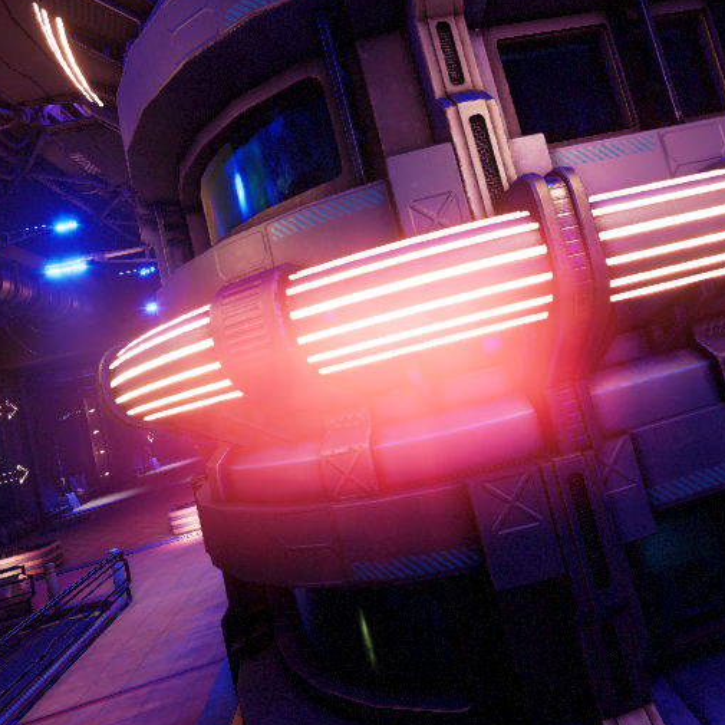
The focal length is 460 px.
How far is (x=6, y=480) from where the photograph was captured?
93.4 feet

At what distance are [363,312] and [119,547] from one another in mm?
18626

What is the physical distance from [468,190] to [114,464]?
43945 millimetres

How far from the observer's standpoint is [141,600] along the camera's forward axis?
11.8 m

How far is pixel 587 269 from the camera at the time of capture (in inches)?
104

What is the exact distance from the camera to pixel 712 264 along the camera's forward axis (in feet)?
9.33

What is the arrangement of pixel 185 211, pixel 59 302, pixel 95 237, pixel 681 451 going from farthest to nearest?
pixel 95 237 → pixel 59 302 → pixel 185 211 → pixel 681 451

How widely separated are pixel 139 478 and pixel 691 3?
44145mm

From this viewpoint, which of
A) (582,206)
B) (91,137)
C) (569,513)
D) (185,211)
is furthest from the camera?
(91,137)

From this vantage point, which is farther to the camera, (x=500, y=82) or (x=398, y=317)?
(x=500, y=82)

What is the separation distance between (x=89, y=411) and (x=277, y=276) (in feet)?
134

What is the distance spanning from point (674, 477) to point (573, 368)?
135 cm

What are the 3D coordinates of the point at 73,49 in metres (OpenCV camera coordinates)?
(-3.57, -3.91, 5.75)

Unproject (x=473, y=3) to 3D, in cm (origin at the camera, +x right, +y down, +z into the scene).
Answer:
(98, -318, 377)

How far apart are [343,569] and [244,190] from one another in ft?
12.5

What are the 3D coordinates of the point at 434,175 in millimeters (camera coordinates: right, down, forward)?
(541, -1389, 3275)

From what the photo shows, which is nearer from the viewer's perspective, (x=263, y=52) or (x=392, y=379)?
(x=392, y=379)

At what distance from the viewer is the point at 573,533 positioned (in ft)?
10.4

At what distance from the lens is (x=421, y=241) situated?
9.23 ft

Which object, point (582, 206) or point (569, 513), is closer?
point (582, 206)

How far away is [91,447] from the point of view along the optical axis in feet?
122

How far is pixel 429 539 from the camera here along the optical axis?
349 cm

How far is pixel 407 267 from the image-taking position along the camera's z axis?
109 inches
